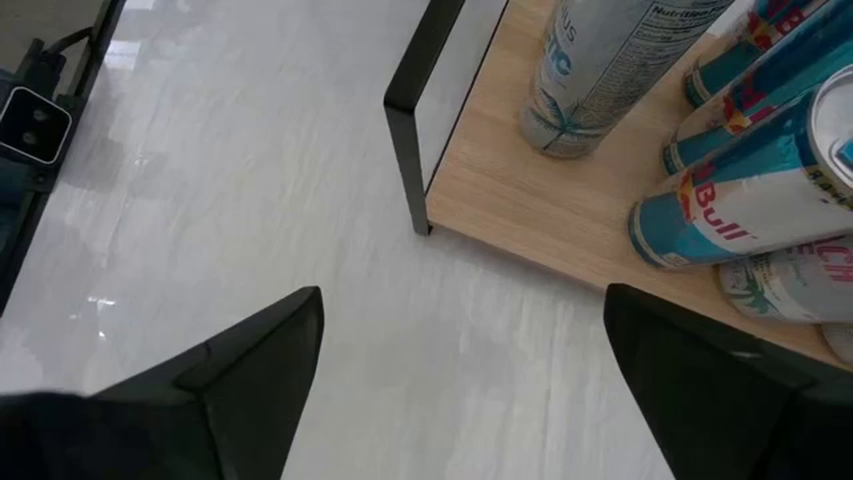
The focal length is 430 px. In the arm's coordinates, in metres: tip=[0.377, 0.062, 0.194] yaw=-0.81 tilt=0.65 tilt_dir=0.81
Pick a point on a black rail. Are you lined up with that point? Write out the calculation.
Black rail: at (405, 131)
Spot straight below the gripper: (453, 349)
Error right in the image ≈ -0.019 m
Error up in the image ≈ 0.067 m
Image right, in the arm's axes = (cos(yaw), sin(yaw)) = (cos(-0.81), sin(-0.81)) = (0.689, -0.724)
Image up, in the arm's axes = (-sin(yaw), cos(yaw)) = (0.724, 0.689)
Move = error right * image right + error up * image up = -0.019 * (0.689, -0.724) + 0.067 * (0.724, 0.689) = (0.035, 0.060) m
Target = tip + move = (0.377, 0.062) + (0.035, 0.060) = (0.412, 0.122) m
Length of the move = sqrt(0.035^2 + 0.060^2) = 0.069 m
Lined up (within 0.02 m)? 0.069 >= 0.02, so no
